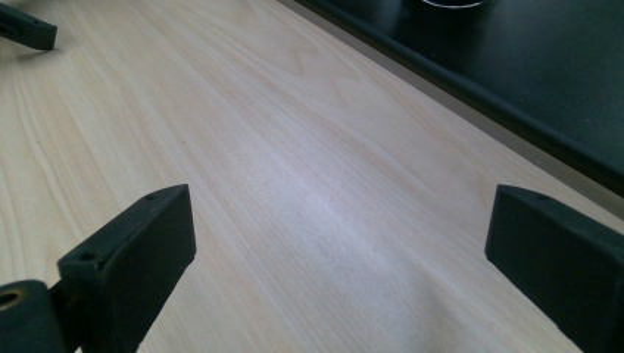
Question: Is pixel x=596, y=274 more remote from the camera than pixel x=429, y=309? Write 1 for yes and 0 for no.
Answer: 0

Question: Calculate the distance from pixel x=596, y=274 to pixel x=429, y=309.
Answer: As the crow flies, pixel x=596, y=274 to pixel x=429, y=309 is 72 mm.

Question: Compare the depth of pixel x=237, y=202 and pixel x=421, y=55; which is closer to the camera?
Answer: Of pixel x=237, y=202 and pixel x=421, y=55, the camera is closer to pixel x=237, y=202.

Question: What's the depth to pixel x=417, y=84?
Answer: The camera is separated from pixel x=417, y=84 by 192 mm.

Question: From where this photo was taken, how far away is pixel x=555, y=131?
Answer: Pixel x=555, y=131 has a depth from the camera of 150 mm.

